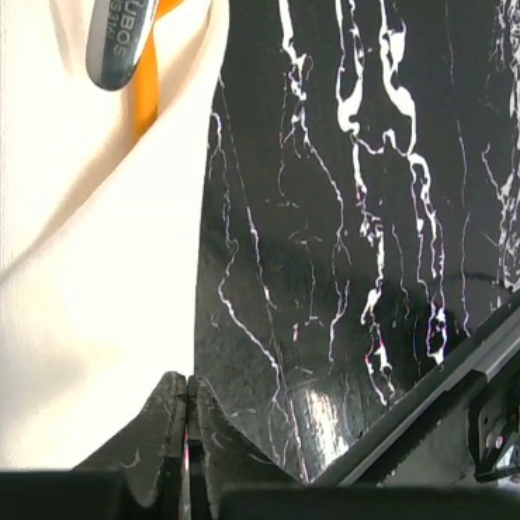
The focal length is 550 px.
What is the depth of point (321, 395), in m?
0.290
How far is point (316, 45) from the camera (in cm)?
24.0
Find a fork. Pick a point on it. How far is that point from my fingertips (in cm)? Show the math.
Where the fingertips would meet: at (190, 389), depth ≈ 14.9 cm
Fork: at (122, 26), depth ≈ 12.6 cm
Ahead = object depth − fingertip depth = 12.6 − 14.9 = -2.3 cm
Right of the fingertips ≈ -1.5 cm
Down from the fingertips ≈ -8.7 cm
Total distance = √(ahead² + right² + down²) = √((-2.3)² + (-1.5)² + (-8.7)²) = 9.1 cm
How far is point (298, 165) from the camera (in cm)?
24.7
